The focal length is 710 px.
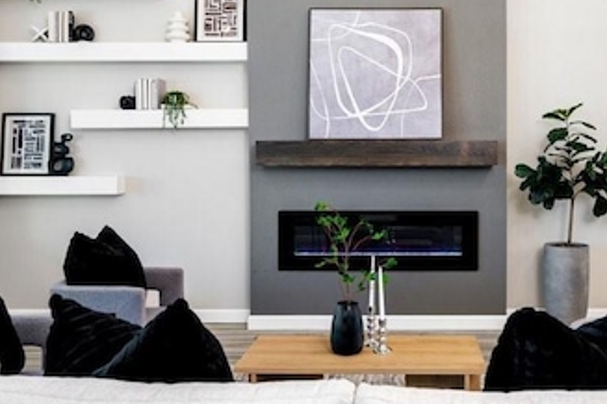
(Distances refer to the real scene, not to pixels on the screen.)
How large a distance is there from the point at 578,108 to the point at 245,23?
258cm

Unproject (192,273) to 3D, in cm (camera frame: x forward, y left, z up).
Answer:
(556, 84, -54)

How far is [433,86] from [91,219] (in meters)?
2.76

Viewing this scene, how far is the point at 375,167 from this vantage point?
5.17 meters

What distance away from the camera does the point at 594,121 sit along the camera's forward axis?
5.33 metres

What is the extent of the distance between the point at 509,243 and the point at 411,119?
1260 mm

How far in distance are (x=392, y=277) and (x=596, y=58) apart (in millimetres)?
2298

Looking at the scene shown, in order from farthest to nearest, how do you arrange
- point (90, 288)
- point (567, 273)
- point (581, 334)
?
point (567, 273)
point (90, 288)
point (581, 334)

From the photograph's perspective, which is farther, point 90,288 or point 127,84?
point 127,84

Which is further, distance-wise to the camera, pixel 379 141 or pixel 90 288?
pixel 379 141

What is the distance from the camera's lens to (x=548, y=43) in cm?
530

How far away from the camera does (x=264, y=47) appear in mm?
5222

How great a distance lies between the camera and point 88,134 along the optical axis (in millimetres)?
5533

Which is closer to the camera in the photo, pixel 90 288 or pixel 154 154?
pixel 90 288

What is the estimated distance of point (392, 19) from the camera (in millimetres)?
5091

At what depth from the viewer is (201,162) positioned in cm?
549

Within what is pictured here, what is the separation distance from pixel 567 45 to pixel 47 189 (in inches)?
160

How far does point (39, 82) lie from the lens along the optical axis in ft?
18.2

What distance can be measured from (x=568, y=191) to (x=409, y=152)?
120 centimetres

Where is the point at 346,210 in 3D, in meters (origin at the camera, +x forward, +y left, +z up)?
(5.24, -0.32, -0.06)

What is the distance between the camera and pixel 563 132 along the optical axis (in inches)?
199

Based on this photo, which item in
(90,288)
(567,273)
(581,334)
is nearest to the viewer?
(581,334)

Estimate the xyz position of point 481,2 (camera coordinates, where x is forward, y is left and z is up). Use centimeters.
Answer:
(507, -131, 146)
